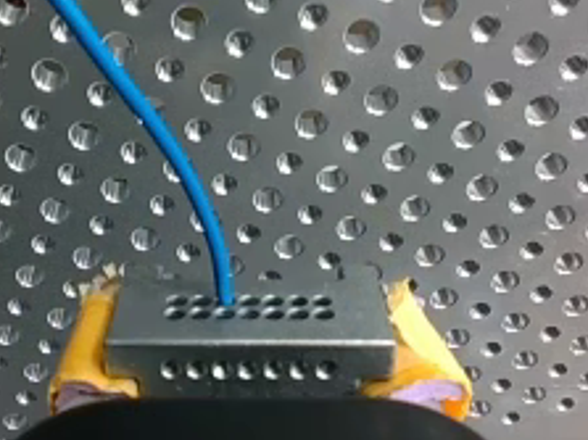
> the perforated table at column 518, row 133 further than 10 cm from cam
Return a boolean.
true
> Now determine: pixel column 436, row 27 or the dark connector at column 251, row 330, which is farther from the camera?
pixel column 436, row 27
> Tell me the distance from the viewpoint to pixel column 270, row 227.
24.3 cm
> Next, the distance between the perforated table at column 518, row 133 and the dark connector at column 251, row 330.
14.1 cm
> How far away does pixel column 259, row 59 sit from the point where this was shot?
20.9 cm
